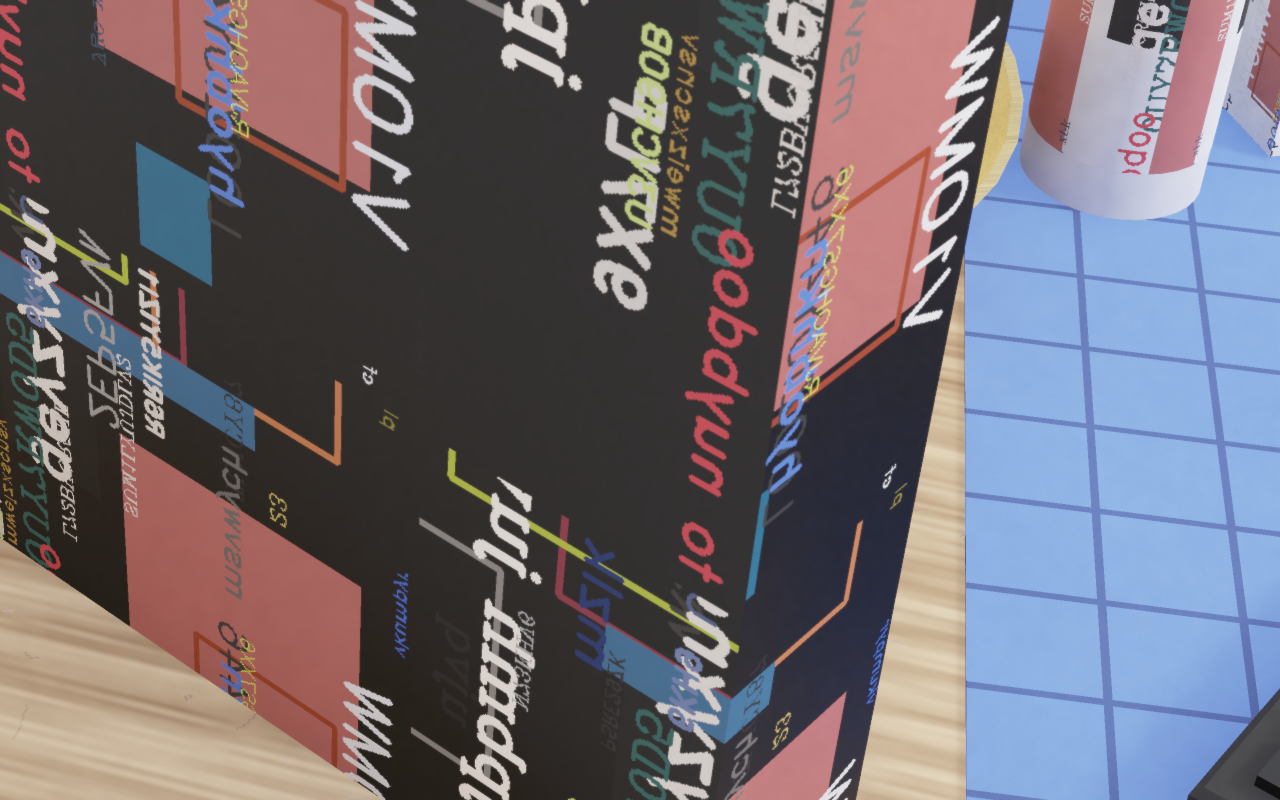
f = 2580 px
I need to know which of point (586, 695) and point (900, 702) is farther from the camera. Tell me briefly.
It would be point (900, 702).
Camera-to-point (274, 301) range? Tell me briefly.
The depth is 465 millimetres.
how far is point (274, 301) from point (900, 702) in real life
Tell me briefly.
approx 173 millimetres
